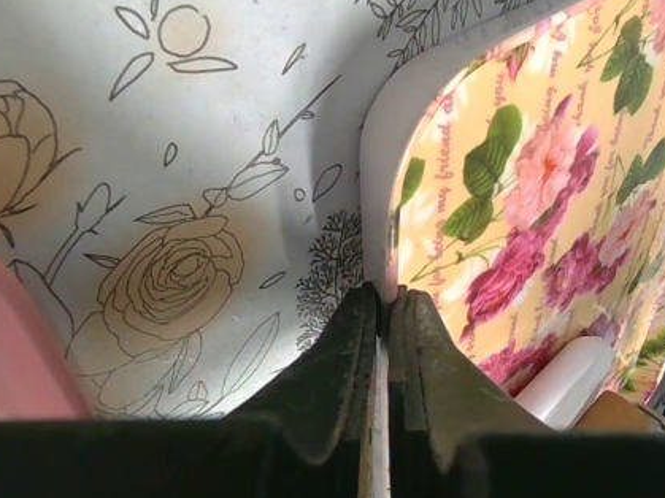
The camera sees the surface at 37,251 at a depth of 10.0 cm.
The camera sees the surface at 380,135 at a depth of 12.4 cm.
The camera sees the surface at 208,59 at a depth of 10.0 cm.
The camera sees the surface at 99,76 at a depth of 9.1 cm.
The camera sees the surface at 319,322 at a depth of 15.5 cm.
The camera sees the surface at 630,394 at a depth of 39.3 cm.
